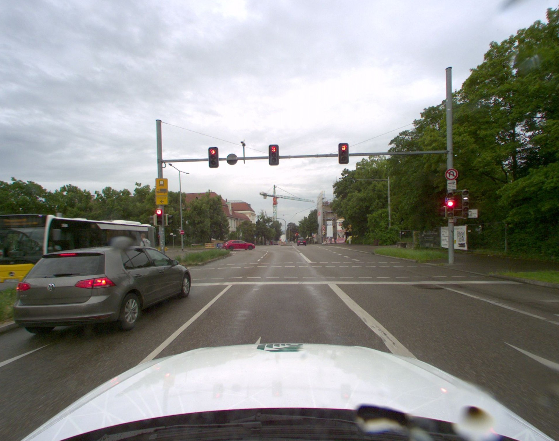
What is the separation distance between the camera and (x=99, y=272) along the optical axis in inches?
174

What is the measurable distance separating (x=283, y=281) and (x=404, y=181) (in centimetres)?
1755

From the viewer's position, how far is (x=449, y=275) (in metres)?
10.8

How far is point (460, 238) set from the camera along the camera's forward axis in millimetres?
21088

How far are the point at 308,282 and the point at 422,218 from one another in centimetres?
2138

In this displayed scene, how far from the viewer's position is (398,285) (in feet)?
28.5

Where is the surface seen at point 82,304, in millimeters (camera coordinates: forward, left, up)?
(4082, 2929, -1230)

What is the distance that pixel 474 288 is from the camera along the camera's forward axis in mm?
7964

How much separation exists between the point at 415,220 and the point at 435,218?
4.68 meters

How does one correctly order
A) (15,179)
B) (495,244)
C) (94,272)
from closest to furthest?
(94,272), (495,244), (15,179)

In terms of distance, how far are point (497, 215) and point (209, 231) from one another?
52.0 m

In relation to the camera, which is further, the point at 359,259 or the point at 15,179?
the point at 15,179

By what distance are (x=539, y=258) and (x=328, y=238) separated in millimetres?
62601

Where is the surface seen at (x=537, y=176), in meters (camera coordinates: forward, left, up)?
(11.34, -10.16, 1.69)

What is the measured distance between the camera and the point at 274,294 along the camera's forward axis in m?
7.27

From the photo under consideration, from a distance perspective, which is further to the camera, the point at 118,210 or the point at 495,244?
the point at 118,210

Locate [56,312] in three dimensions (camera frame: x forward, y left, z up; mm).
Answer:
(3978, 3245, -1326)

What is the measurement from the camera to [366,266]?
47.1ft

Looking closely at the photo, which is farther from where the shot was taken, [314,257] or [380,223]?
[380,223]

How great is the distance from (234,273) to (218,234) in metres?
60.5

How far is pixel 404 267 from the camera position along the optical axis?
13360mm

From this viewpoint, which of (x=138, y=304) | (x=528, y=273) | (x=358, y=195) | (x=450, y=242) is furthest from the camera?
(x=358, y=195)

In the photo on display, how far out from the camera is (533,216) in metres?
12.1
